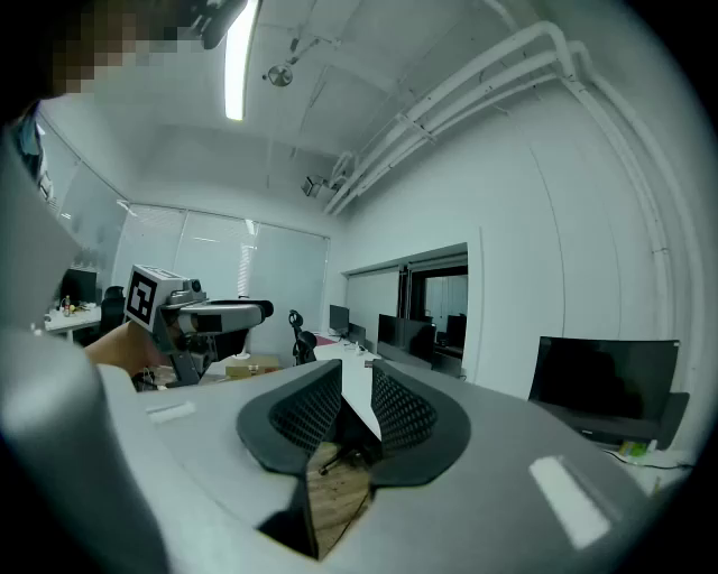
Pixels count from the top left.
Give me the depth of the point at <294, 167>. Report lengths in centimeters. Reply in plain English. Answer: In camera coordinates, the point at <294, 167> has a depth of 260.1 centimeters.
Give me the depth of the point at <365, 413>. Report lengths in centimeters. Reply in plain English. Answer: In camera coordinates, the point at <365, 413> has a depth of 75.0 centimeters.
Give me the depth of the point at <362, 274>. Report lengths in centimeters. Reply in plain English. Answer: In camera coordinates, the point at <362, 274> has a depth of 257.3 centimeters.
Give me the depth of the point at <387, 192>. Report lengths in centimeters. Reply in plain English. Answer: In camera coordinates, the point at <387, 192> has a depth of 200.2 centimeters.
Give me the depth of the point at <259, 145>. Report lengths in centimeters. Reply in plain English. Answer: In camera coordinates, the point at <259, 145> has a depth of 228.0 centimeters.
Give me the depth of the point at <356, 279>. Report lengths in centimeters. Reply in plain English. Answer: In camera coordinates, the point at <356, 279> has a depth of 274.8 centimeters.
